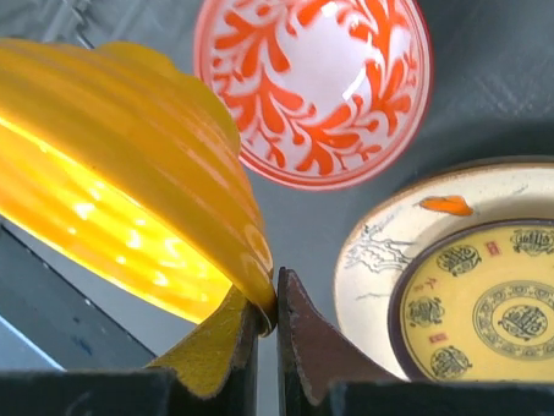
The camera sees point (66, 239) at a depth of 18cm.
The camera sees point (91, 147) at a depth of 10cm.
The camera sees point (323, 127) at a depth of 27cm.
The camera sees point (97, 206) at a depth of 17cm.
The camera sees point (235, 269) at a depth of 11cm.
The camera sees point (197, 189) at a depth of 10cm.
